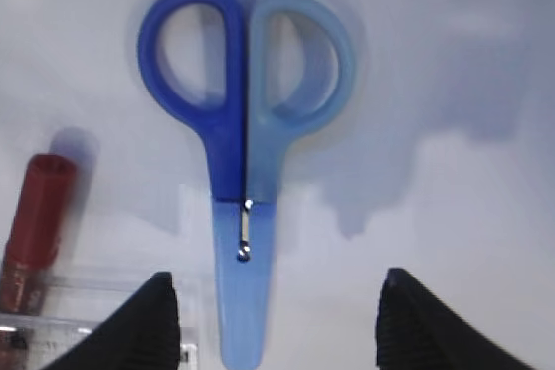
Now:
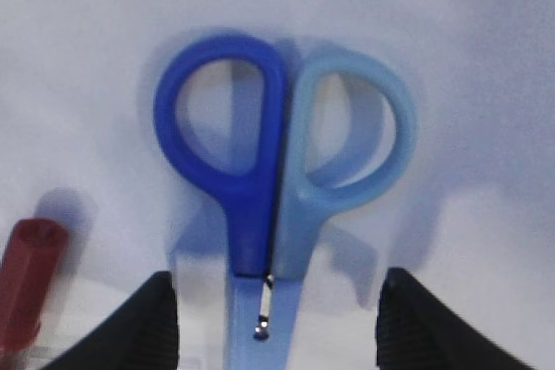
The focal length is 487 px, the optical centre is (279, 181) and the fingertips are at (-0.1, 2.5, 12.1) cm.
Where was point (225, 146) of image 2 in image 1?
[200, 85]
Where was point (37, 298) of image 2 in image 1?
[53, 225]
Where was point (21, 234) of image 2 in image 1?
[36, 169]
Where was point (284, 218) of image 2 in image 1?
[252, 146]
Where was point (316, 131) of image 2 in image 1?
[276, 69]
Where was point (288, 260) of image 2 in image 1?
[260, 184]
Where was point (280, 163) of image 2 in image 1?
[245, 97]
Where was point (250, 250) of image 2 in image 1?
[227, 176]
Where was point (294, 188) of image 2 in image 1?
[257, 118]
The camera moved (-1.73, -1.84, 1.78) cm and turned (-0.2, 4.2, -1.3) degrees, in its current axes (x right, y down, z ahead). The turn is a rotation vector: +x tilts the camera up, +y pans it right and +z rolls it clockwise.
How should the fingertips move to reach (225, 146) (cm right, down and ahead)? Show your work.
Same point in image 1: (200, 85)
Lens distortion: small
Corrected for the turn = (200, 85) rotated by (0.2, -4.2, 1.3) degrees = (165, 80)
Parallax in y = 80 - 146 = -66 px
Pixels from centre = 80 - 181 = -101 px
Depth = (focal length * move down - pixels from centre * move ahead) / parallax = (487 * (-1.84) - (-101) * 1.78) / (-66) = (-896.08 - (-179.78)) / (-66) = -716.3 / (-66) = 10.9 cm
Right of the camera = (x - centre x) * depth / focal length = (225 - 279) * 10.9 / 487 = -1.2 cm
Down from the camera = (y - centre y) * depth / focal length = (146 - 181) * 10.9 / 487 = -0.8 cm
From the fingertips = (right, down, depth) - fingertips = (-1.2, -0.8, 10.9) - (-0.1, 2.5, 12.1) = (-1.1, -3.3, -1.2) cm
Between the fingers? no
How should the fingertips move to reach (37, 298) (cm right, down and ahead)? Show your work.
Same point in image 1: (53, 225)
Lens distortion: small
Corrected for the turn = (53, 225) rotated by (0.2, -4.2, 1.3) degrees = (7, 219)
Parallax in y = 219 - 298 = -79 px
Pixels from centre = 219 - 181 = 38 px
Depth = (focal length * move down - pixels from centre * move ahead) / parallax = (487 * (-1.84) - 38 * 1.78) / (-79) = (-896.08 - 67.64) / (-79) = -963.72 / (-79) = 12.2 cm
Right of the camera = (x - centre x) * depth / focal length = (37 - 279) * 12.2 / 487 = -6.1 cm
Down from the camera = (y - centre y) * depth / focal length = (298 - 181) * 12.2 / 487 = 2.9 cm
From the fingertips = (right, down, depth) - fingertips = (-6.1, 2.9, 12.2) - (-0.1, 2.5, 12.1) = (-6.0, 0.4, 0.1) cm
Between the fingers? no
